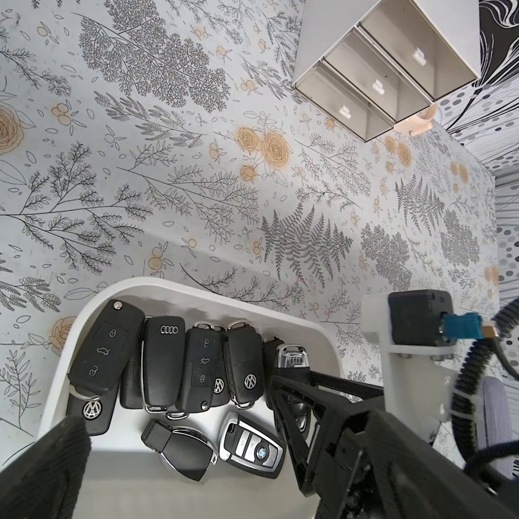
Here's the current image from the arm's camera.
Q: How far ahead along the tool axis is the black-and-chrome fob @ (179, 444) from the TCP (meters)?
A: about 0.094 m
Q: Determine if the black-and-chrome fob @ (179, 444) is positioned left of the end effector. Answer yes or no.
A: yes
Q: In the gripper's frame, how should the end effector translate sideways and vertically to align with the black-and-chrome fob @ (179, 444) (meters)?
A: left by 0.037 m, then down by 0.156 m
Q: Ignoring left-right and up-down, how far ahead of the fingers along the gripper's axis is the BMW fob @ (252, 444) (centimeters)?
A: about 11.4 cm
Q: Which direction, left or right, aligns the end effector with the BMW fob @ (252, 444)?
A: right
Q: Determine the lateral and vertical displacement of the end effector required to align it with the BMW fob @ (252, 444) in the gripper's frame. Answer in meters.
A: right by 0.029 m, then down by 0.186 m
